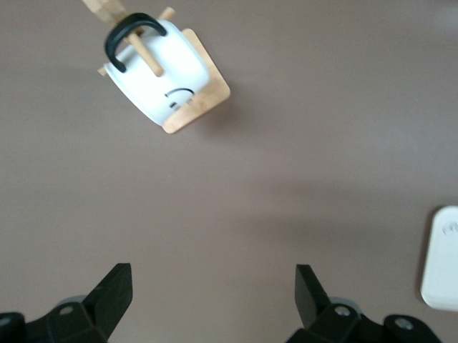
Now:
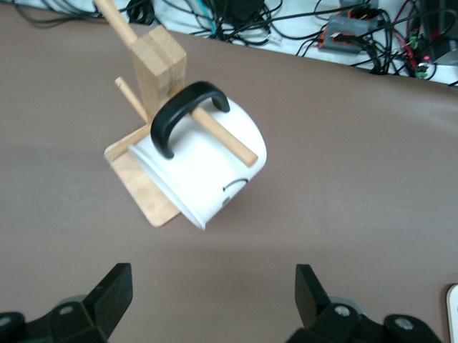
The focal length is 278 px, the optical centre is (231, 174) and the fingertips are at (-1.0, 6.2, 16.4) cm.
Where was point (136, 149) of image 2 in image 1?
[106, 66]
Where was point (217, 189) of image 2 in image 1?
[159, 96]
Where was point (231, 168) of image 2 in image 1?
[169, 80]
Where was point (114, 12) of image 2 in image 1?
out of view
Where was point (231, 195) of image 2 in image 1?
[178, 101]
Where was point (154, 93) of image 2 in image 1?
[106, 23]
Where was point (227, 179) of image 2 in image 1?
[167, 88]
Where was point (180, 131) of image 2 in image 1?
[131, 51]
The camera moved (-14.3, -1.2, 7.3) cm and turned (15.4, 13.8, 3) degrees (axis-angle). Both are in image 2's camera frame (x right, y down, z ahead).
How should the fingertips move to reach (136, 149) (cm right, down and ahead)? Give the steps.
In image 1: (106, 66)
Lens distortion: small
With the camera's turn undone = (106, 66) rotated by (-15.4, -13.8, -3) degrees = (22, 145)
Disparity in x = 22 - 136 = -114 px
Pixels from centre = 22 - 231 = -209 px
Depth = (focal length × move right - pixels from centre × move ahead) / disparity = (278 × (-14.3) - (-209) × 7.3) / (-114) = (-3975.4 - (-1525.7)) / (-114) = -2449.7 / (-114) = 21.5 cm
Right of the camera = (x - centre x) × depth / focal length = (136 - 231) × 21.5 / 278 = -7.3 cm
Down from the camera = (y - centre y) × depth / focal length = (149 - 174) × 21.5 / 278 = -1.9 cm
From the fingertips = (right, down, depth) - fingertips = (-7.3, -1.9, 21.5) - (-1.0, 6.2, 16.4) = (-6.3, -8.1, 5.1) cm
Would the fingertips close on that exact spot? no
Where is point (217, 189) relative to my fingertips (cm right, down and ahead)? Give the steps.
In image 1: (159, 96)
Lens distortion: small
With the camera's turn undone = (159, 96) rotated by (-15.4, -13.8, -3) degrees = (83, 175)
Disparity in x = 83 - 217 = -134 px
Pixels from centre = 83 - 231 = -148 px
Depth = (focal length × move right - pixels from centre × move ahead) / disparity = (278 × (-14.3) - (-148) × 7.3) / (-134) = (-3975.4 - (-1080.4)) / (-134) = -2895 / (-134) = 21.6 cm
Right of the camera = (x - centre x) × depth / focal length = (217 - 231) × 21.6 / 278 = -1.1 cm
Down from the camera = (y - centre y) × depth / focal length = (189 - 174) × 21.6 / 278 = 1.2 cm
From the fingertips = (right, down, depth) - fingertips = (-1.1, 1.2, 21.6) - (-1.0, 6.2, 16.4) = (-0.1, -5.0, 5.2) cm
Would the fingertips close on that exact spot? no
